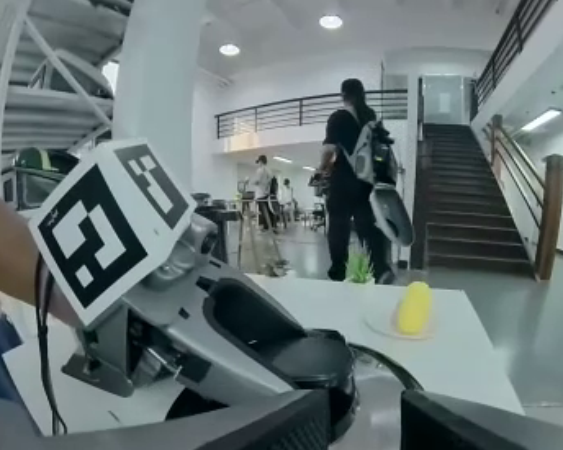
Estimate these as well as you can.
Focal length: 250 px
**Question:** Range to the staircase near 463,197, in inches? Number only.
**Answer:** 112.3

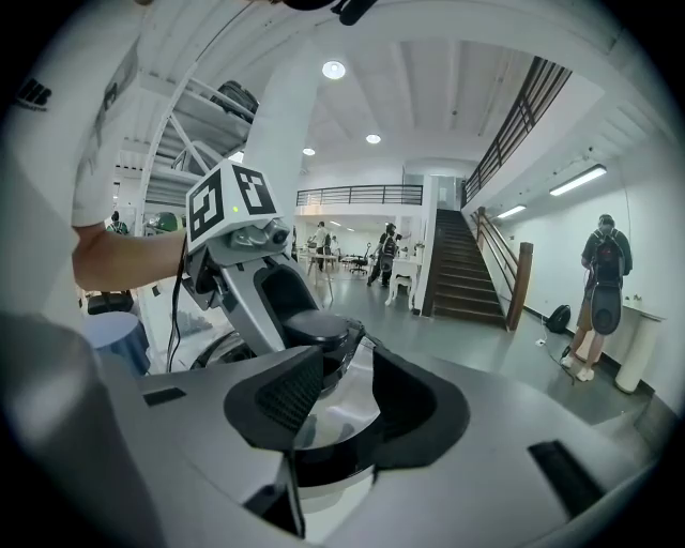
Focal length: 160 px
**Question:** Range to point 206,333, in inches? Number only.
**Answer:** 27.9

